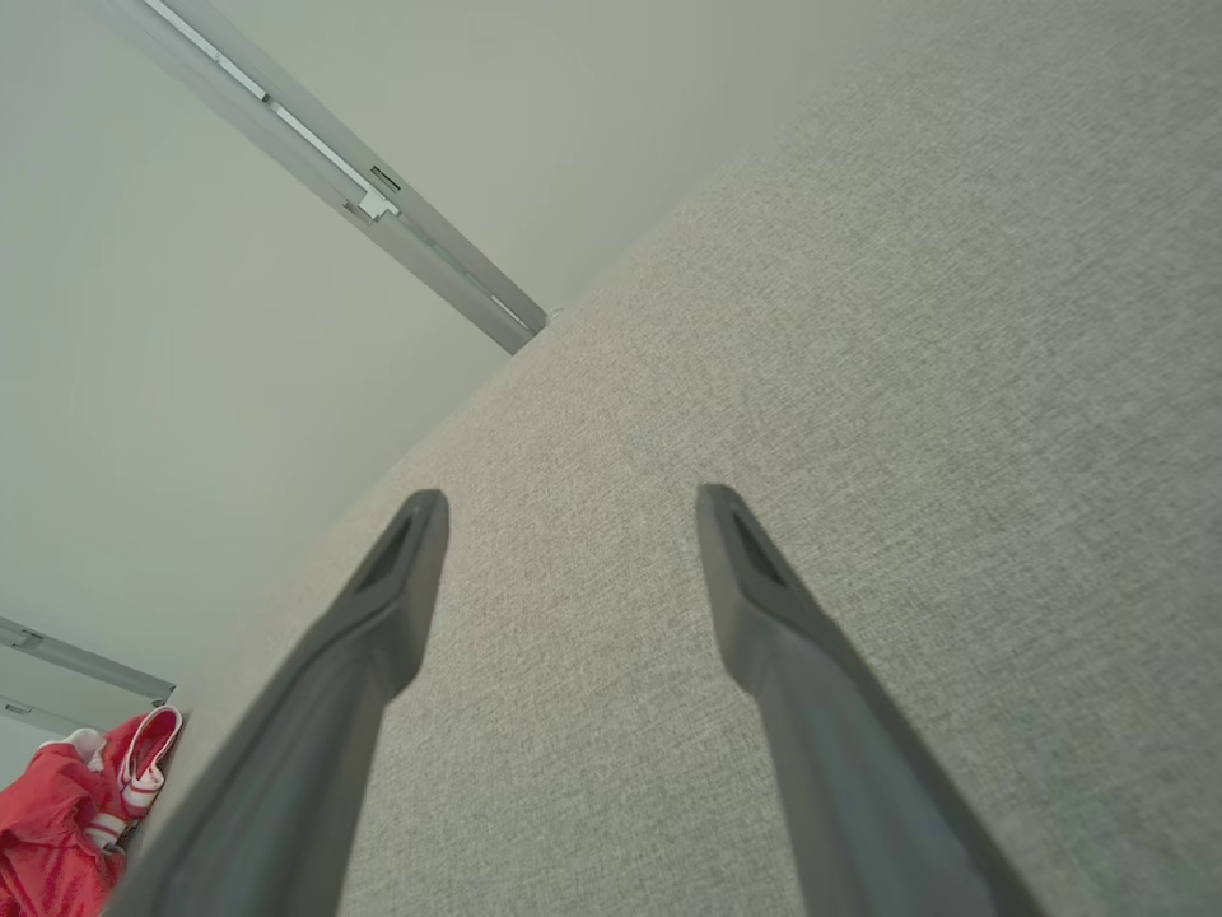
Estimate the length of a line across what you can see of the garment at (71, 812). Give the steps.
True span: about 9.4 cm
Opposite edges: (10, 784), (129, 838)
Span in the image = sqrt((129 - 10)^2 + (838 - 784)^2) = 131 px
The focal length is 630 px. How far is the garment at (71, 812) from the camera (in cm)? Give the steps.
Depth = focal length * true span / span in the image = 630 * 9.4 / 131 = 45.2 cm
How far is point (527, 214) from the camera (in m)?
0.73
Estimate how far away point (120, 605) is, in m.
1.06
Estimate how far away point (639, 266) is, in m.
0.39
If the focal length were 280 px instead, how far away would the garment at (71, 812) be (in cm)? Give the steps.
Depth = focal length * true span / span in the image = 280 * 9.4 / 131 = 20.1 cm
